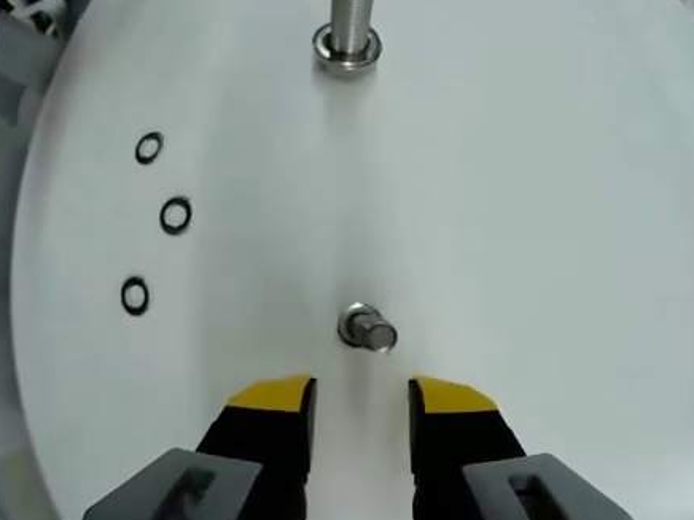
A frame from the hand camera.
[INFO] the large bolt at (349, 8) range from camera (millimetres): 120
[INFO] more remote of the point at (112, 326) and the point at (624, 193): point at (624, 193)
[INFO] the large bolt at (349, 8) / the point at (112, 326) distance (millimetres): 191
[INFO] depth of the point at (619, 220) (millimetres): 165
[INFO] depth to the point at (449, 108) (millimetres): 166
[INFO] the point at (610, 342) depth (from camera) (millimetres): 153
